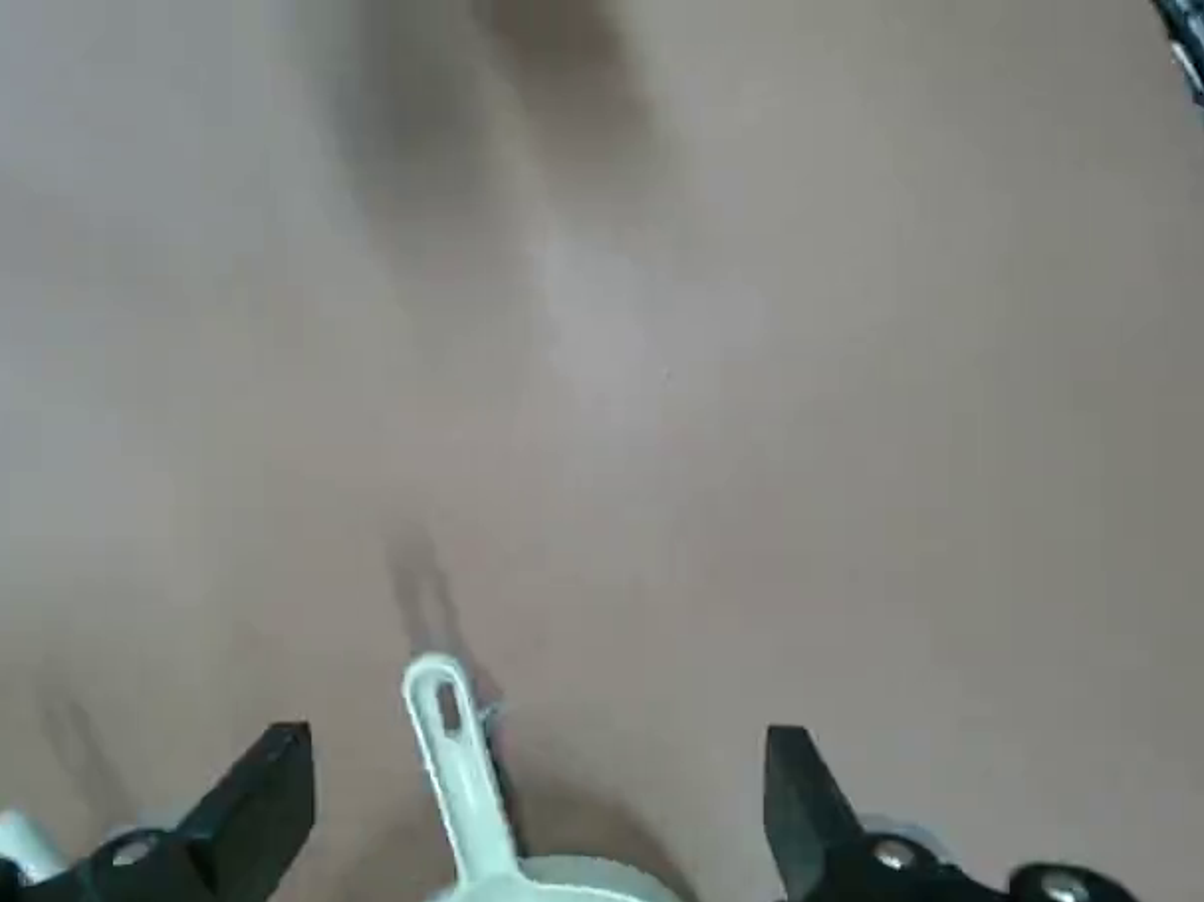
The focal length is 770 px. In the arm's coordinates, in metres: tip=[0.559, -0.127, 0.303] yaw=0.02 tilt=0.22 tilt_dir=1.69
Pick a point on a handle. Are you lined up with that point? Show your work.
Handle: at (447, 728)
Spot straight below the gripper: (590, 618)
Offset right in the image ≈ -0.084 m
Offset up in the image ≈ -0.065 m
Image right, in the arm's axes = (cos(yaw), sin(yaw)) = (cos(0.02), sin(0.02)) = (1.000, 0.020)
Image up, in the arm's axes = (-sin(yaw), cos(yaw)) = (-0.020, 1.000)
Move = offset right × image right + offset up × image up = -0.084 × (1.000, 0.020) + (-0.065) × (-0.020, 1.000) = (-0.083, -0.067) m
New position = tip + move = (0.559, -0.127) + (-0.083, -0.067) = (0.476, -0.194) m
Length of the move = √((-0.083)² + (-0.067)²) = 0.107 m
Lined up (within 0.02 m)? 0.107 ≥ 0.02, so no
